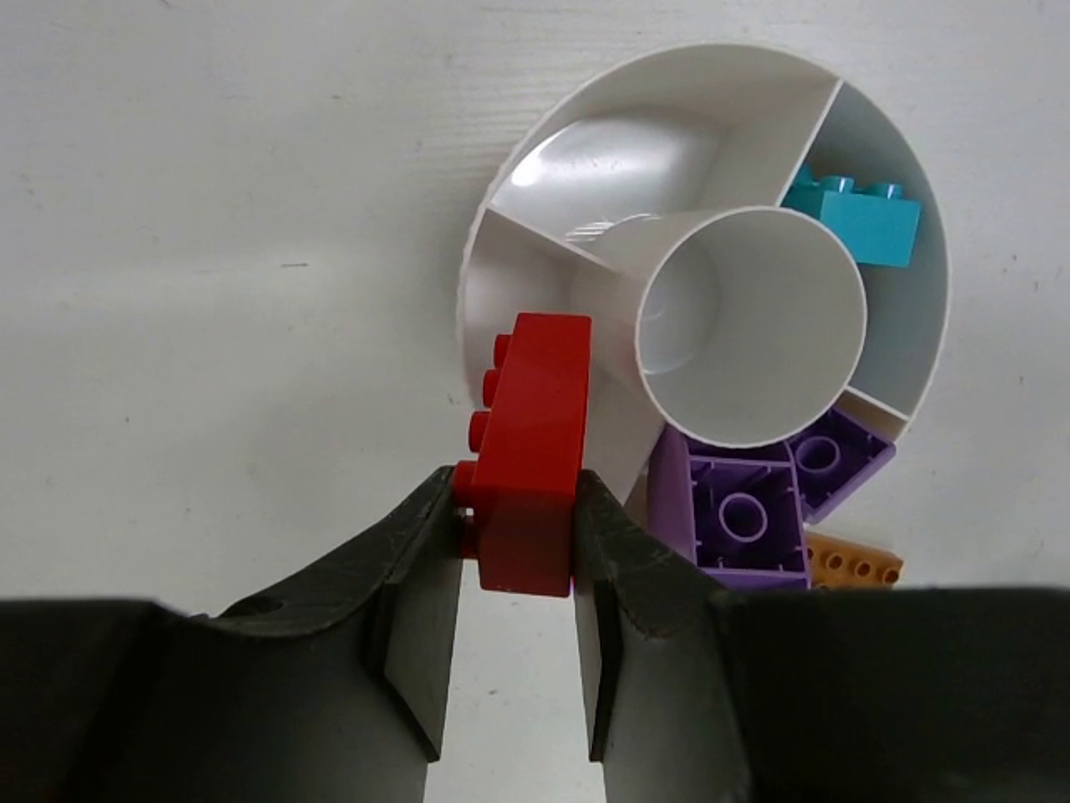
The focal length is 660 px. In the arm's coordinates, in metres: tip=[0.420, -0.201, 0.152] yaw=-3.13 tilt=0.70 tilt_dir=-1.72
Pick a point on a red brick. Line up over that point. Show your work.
Red brick: at (539, 419)
Spot straight below the gripper: (514, 482)
Error right in the image ≈ 0.005 m
Error up in the image ≈ 0.015 m
Image right, in the arm's axes = (cos(yaw), sin(yaw)) = (cos(-3.13), sin(-3.13)) = (-1.000, -0.012)
Image up, in the arm's axes = (-sin(yaw), cos(yaw)) = (0.012, -1.000)
Move = error right × image right + error up × image up = 0.005 × (-1.000, -0.012) + 0.015 × (0.012, -1.000) = (-0.005, -0.015) m
Goal = tip + move = (0.420, -0.201) + (-0.005, -0.015) = (0.415, -0.216) m
Length of the move = √((-0.005)² + (-0.015)²) = 0.016 m
Lined up to begin with (within 0.02 m)? 0.016 < 0.02, so yes
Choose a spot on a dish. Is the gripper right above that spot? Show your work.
Dish: at (703, 76)
Spot straight below the gripper: (514, 482)
Error right in the image ≈ 0.063 m
Error up in the image ≈ 0.103 m
Image right, in the arm's axes = (cos(yaw), sin(yaw)) = (cos(-3.13), sin(-3.13)) = (-1.000, -0.012)
Image up, in the arm's axes = (-sin(yaw), cos(yaw)) = (0.012, -1.000)
Move = error right × image right + error up × image up = 0.063 × (-1.000, -0.012) + 0.103 × (0.012, -1.000) = (-0.062, -0.104) m
Goal = tip + move = (0.420, -0.201) + (-0.062, -0.104) = (0.358, -0.305) m
Length of the move = √((-0.062)² + (-0.104)²) = 0.121 m
Lined up (within 0.02 m)? 0.121 ≥ 0.02, so no
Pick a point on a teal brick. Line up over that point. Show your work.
Teal brick: at (853, 214)
Spot straight below the gripper: (514, 482)
Error right in the image ≈ 0.104 m
Error up in the image ≈ 0.063 m
Image right, in the arm's axes = (cos(yaw), sin(yaw)) = (cos(-3.13), sin(-3.13)) = (-1.000, -0.012)
Image up, in the arm's axes = (-sin(yaw), cos(yaw)) = (0.012, -1.000)
Move = error right × image right + error up × image up = 0.104 × (-1.000, -0.012) + 0.063 × (0.012, -1.000) = (-0.103, -0.064) m
Goal = tip + move = (0.420, -0.201) + (-0.103, -0.064) = (0.317, -0.265) m
Length of the move = √((-0.103)² + (-0.064)²) = 0.121 m
Lined up to begin with (within 0.02 m)? 0.121 ≥ 0.02, so no
